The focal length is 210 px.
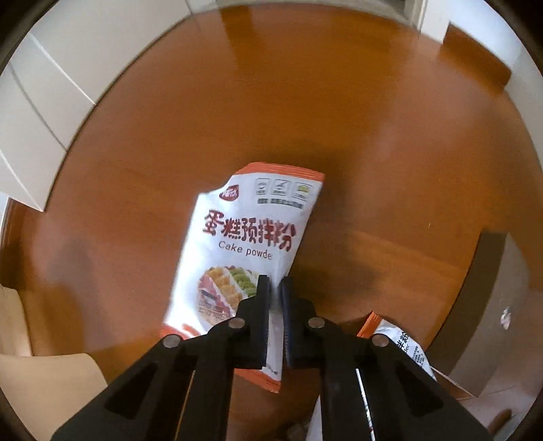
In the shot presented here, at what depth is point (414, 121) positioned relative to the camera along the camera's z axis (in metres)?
0.167

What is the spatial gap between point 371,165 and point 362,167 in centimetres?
1.0

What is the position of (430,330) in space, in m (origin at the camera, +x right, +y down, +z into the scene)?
(0.137, 0.086, 0.122)

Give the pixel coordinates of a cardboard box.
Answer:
[41, 380]

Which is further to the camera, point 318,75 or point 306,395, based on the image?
point 318,75

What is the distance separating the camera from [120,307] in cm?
18.3

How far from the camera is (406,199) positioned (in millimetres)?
157

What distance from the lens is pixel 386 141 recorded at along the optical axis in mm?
173

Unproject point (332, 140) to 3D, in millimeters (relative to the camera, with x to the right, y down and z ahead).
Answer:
(60, -86, 182)

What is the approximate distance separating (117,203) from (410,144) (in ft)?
1.161

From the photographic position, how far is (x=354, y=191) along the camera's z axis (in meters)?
0.168

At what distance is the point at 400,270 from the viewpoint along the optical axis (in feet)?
0.476

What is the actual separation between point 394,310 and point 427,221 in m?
0.084

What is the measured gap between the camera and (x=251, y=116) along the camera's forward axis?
0.206 m

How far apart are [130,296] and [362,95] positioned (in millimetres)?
348

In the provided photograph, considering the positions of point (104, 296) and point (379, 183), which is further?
point (104, 296)

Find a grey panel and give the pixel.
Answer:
[492,305]

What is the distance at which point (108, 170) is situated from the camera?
0.786 ft

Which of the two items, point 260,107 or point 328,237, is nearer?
point 328,237

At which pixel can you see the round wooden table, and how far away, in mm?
(170, 136), 225 mm
